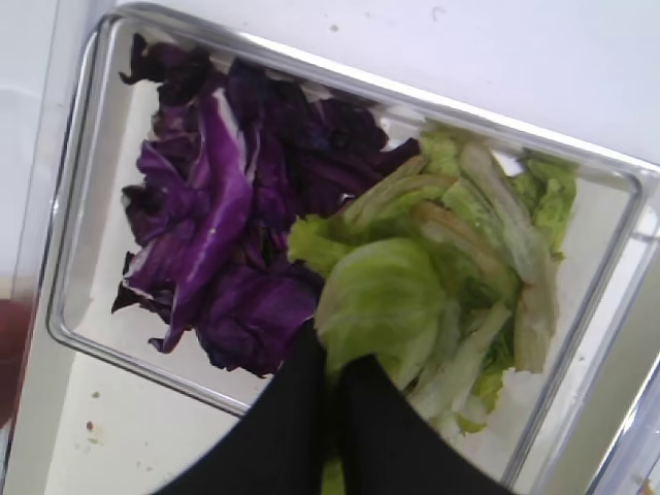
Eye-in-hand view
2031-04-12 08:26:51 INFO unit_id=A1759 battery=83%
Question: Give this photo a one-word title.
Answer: Greens

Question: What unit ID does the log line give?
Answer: The unit ID is A1759.

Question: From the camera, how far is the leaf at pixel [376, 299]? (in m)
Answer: The leaf at pixel [376, 299] sits about 0.109 m away.

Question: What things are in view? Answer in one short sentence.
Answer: There are purple leaves, green leaves, a rectangular tray and a dark gripper.

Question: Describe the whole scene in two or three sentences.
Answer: A clear-rimmed rectangular tray on a pale surface holds a pile of shredded purple leaves beside a pile of pale green ones. A dark gripper reaches in from the bottom of the view, over the green pile. Small crumbs are scattered on the surface around the tray.

